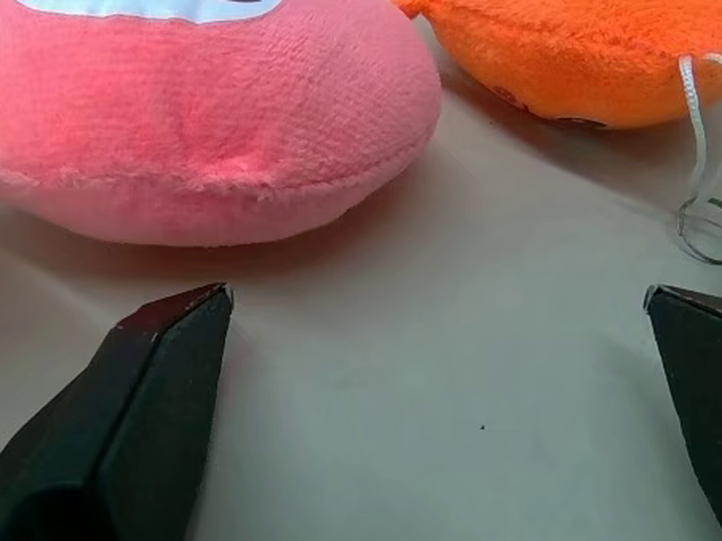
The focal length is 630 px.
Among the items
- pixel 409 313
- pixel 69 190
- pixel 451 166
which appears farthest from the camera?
pixel 451 166

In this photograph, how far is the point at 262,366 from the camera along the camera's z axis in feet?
0.351

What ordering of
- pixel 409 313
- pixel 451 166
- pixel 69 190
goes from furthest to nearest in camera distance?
pixel 451 166 → pixel 409 313 → pixel 69 190

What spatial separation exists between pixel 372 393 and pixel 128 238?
0.047 meters

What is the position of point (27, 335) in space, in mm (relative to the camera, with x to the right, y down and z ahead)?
(-56, 11, 108)

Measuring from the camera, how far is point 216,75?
3.87 inches

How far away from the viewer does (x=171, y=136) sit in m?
0.095

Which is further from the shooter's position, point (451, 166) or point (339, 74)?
point (451, 166)

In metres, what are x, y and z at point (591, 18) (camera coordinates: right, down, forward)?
(0.050, -0.055, 0.135)

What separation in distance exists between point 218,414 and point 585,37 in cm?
10.8

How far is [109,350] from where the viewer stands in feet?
0.257

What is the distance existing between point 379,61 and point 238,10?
0.025m

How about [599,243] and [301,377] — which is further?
[599,243]

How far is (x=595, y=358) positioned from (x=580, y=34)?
71 millimetres

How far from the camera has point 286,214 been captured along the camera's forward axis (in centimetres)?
10.3

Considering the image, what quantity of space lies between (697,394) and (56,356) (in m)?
0.099

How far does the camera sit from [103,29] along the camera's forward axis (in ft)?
0.319

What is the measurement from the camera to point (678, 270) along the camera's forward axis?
0.130 m

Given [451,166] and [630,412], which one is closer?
[630,412]

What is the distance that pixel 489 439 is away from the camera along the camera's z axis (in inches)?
3.93

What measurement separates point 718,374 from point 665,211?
0.071 meters

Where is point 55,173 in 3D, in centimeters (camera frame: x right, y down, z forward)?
(-4.4, -1.4, 9.2)

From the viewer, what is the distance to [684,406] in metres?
0.094
